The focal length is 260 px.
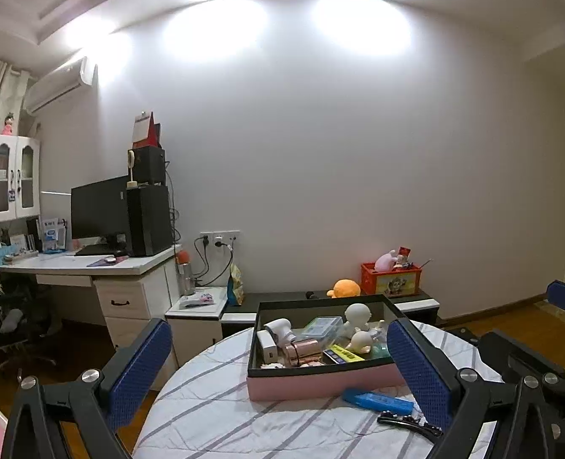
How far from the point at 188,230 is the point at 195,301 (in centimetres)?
47.7

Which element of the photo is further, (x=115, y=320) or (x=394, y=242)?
(x=394, y=242)

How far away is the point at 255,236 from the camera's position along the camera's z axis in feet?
5.029

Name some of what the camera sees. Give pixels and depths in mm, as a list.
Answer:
- round striped table [266, 443]: 226 mm
- blue flat case [378, 401]: 271 mm
- black hair clip [407, 422]: 228 mm
- pink box [317, 382]: 307 mm

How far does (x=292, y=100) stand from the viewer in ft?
4.714

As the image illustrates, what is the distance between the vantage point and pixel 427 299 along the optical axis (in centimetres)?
128.1

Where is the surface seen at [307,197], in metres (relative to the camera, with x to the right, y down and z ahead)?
(0.143, -0.190, 1.506)

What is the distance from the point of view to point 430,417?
0.059m

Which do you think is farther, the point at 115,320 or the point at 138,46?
the point at 138,46

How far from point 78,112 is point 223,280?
1788 millimetres

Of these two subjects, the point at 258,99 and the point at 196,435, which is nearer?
the point at 196,435

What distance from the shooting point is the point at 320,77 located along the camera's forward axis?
1418 mm

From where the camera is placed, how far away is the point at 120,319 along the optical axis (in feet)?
3.381

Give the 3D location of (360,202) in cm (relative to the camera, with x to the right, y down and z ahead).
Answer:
(46.9, -16.5, 151.1)

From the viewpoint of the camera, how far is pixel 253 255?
154.6 centimetres

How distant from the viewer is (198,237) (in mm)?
1534

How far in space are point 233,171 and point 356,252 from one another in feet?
2.914

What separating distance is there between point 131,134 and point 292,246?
1314mm
